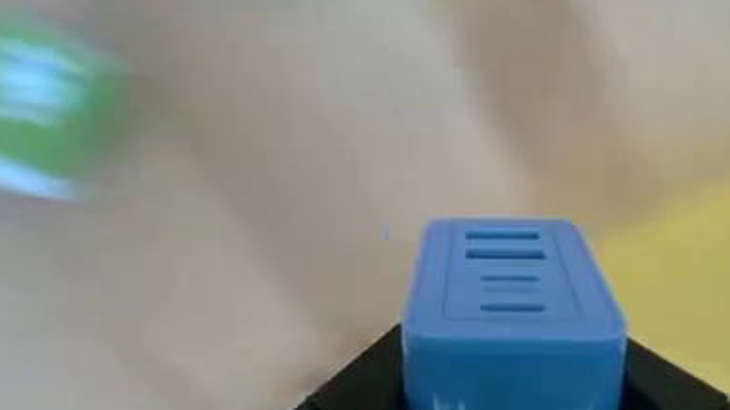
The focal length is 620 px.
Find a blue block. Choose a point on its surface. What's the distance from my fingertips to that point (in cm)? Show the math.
Where the fingertips would meet: pixel (510, 353), depth ≈ 10.9 cm
Blue block: pixel (515, 334), depth ≈ 7.0 cm
Ahead = object depth - fingertip depth = 7.0 - 10.9 = -3.9 cm
Right of the fingertips ≈ -0.3 cm
Down from the fingertips ≈ -0.9 cm
Total distance = √(ahead² + right² + down²) = √((-3.9)² + (-0.3)² + (-0.9)²) = 4.0 cm
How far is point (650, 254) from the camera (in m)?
0.25
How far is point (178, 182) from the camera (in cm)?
19.5
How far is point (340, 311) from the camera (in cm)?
22.4
